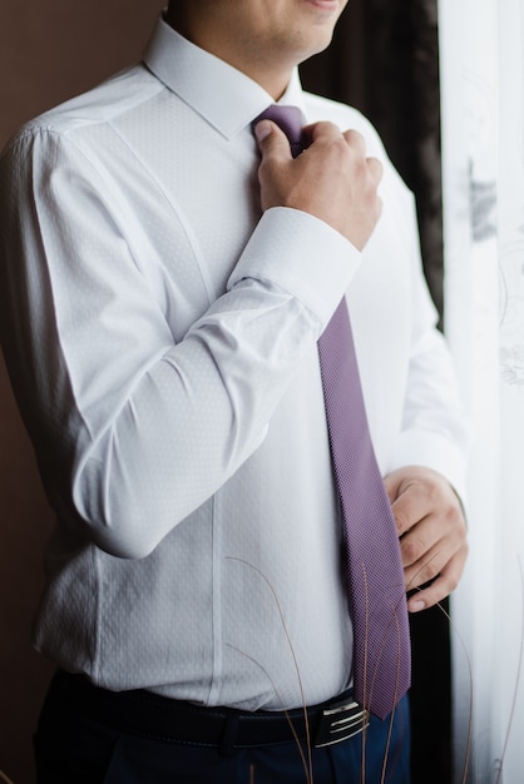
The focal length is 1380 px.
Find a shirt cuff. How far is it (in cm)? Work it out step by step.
Location: (300, 259)
Edge pixels: (251, 236), (349, 282)
Size in pixels = √((349 − 251)² + (282 − 236)²) = 108 px
Actual size ≈ 8.6 cm
Distance = focal length × actual size / size in pixels = 1380 × 8.6 / 108 = 109.9 cm
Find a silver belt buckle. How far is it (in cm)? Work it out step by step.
Location: (341, 723)
Edge pixels: (315, 739), (364, 709)
Size in pixels = √((364 − 315)² + (739 − 709)²) = 57 px
Actual size ≈ 5.0 cm
Distance = focal length × actual size / size in pixels = 1380 × 5.0 / 57 = 121.1 cm
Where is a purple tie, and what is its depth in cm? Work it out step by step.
Location: (361, 506)
Edge pixels: (296, 110), (391, 706)
Size in pixels = √((391 − 296)² + (706 − 110)²) = 604 px
Actual size ≈ 51.8 cm
Distance = focal length × actual size / size in pixels = 1380 × 51.8 / 604 = 118.4 cm
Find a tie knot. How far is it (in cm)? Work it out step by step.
Location: (286, 124)
Edge pixels: (271, 105), (303, 147)
Size in pixels = √((303 − 271)² + (147 − 105)²) = 53 px
Actual size ≈ 4.7 cm
Distance = focal length × actual size / size in pixels = 1380 × 4.7 / 53 = 122.4 cm
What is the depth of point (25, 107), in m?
1.786
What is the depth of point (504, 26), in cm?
129.1
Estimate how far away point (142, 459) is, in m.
1.048
